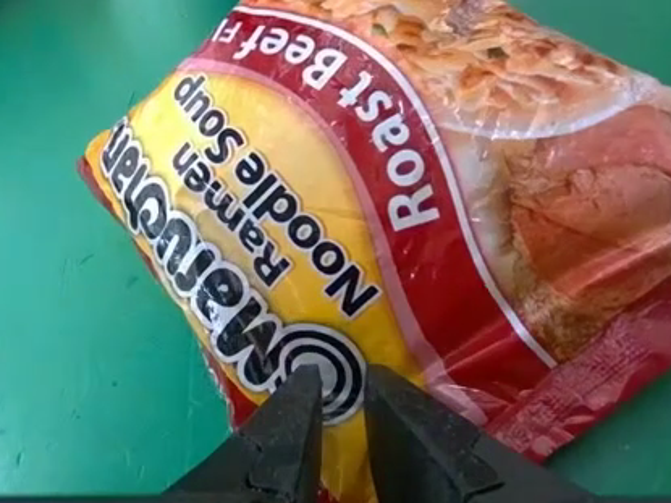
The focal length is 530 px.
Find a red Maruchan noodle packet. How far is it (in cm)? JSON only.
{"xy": [422, 196], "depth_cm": 9.6}
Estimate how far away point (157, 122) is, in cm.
12.2
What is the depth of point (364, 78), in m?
0.103
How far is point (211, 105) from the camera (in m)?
0.113
